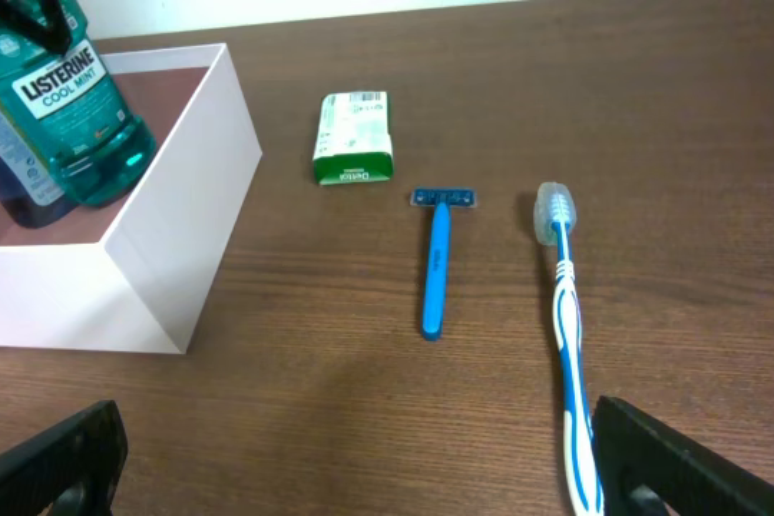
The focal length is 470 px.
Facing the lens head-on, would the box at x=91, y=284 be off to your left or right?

Right

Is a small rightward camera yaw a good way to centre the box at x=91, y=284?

No

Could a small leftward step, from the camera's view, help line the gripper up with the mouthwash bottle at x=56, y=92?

Yes

